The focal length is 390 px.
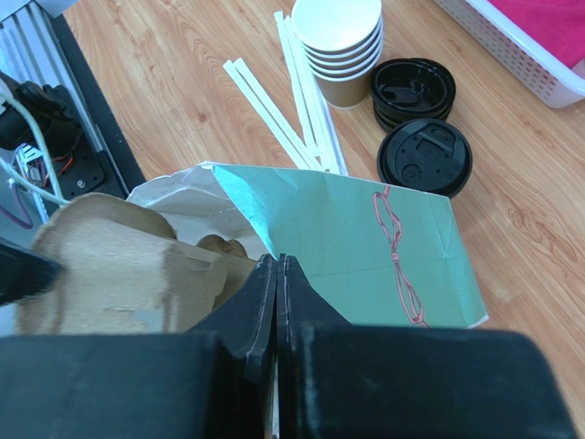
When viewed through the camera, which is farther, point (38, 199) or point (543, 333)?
point (38, 199)

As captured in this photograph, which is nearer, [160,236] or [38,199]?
[160,236]

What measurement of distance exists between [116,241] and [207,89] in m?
0.460

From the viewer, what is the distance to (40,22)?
0.667 m

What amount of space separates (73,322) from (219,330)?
0.316ft

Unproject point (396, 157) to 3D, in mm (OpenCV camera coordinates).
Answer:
(100, -60, 384)

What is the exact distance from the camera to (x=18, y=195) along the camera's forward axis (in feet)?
1.905

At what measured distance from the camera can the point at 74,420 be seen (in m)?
0.029

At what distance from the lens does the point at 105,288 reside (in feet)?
0.491

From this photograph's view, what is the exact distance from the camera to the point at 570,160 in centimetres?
45.1

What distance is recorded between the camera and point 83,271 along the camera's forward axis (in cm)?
14.9

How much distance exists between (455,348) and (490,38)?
528mm

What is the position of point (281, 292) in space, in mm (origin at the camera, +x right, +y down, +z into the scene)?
(-3, 19, 104)

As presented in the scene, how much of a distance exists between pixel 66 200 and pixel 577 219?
2.130ft

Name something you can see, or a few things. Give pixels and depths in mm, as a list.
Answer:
- takeout coffee [424,158]: 379 mm
- table [579,228]: 433 mm
- paper bag [350,247]: 204 mm
- spare lids [414,89]: 456 mm

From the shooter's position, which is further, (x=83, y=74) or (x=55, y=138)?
(x=83, y=74)

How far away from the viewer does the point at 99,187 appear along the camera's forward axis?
559 millimetres

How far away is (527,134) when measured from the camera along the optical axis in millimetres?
467
